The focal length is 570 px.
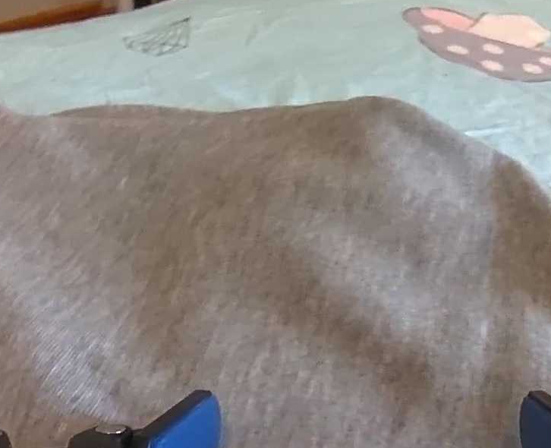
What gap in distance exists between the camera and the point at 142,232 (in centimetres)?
21.4

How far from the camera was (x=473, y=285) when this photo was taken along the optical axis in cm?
19.7

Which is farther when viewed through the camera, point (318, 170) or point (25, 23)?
point (25, 23)

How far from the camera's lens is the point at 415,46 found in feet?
1.225

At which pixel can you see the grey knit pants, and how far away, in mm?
[290,254], 204 mm

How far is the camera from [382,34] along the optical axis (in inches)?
15.16

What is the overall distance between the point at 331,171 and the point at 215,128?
0.056 m

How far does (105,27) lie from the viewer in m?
0.408

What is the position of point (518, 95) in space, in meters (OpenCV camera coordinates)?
(0.152, -0.085, 0.335)

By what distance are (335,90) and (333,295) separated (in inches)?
6.69

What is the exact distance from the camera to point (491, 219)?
0.210m

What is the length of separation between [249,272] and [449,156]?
0.092 m

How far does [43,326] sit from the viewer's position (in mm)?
185

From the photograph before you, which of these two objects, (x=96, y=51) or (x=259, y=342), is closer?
(x=259, y=342)

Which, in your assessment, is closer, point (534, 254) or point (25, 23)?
point (534, 254)

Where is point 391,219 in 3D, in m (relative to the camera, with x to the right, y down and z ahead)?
(0.043, -0.002, 0.209)

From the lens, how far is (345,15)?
1.328 feet

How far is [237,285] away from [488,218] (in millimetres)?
98
